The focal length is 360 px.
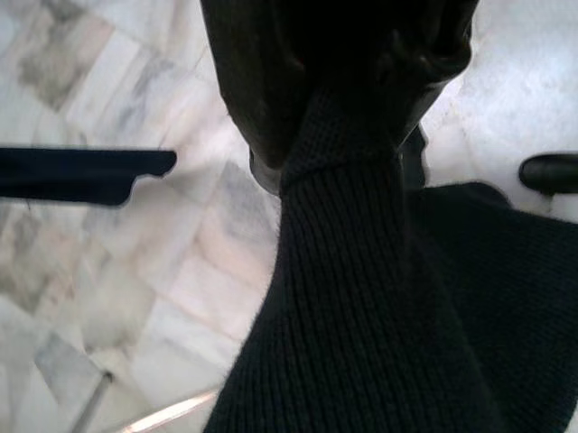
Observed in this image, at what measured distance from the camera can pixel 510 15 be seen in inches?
25.07

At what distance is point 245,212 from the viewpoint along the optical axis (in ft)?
2.769

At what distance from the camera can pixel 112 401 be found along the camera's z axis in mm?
1006

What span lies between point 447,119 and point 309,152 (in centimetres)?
70.6

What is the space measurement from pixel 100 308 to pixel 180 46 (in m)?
0.744

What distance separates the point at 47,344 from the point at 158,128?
765 millimetres

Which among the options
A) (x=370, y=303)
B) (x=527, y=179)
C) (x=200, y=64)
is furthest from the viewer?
(x=200, y=64)

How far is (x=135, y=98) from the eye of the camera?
0.947 metres

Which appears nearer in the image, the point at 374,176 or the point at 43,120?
the point at 374,176

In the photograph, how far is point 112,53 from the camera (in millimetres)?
968

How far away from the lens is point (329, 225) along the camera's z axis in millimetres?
56

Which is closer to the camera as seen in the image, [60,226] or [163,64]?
[163,64]

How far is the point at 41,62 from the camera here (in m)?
1.065

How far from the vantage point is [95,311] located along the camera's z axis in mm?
1021

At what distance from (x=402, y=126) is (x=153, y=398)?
3.554ft

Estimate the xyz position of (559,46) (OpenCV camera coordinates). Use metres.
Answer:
(0.460, -0.300, 0.613)

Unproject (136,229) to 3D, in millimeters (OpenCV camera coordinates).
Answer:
(-408, 21, 957)

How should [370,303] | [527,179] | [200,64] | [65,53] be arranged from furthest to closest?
[65,53] → [200,64] → [527,179] → [370,303]

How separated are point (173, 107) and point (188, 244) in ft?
1.134

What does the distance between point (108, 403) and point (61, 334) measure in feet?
0.842

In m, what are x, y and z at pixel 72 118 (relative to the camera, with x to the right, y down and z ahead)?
(-0.625, -0.297, 1.029)

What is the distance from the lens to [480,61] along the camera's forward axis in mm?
655

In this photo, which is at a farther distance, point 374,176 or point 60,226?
point 60,226
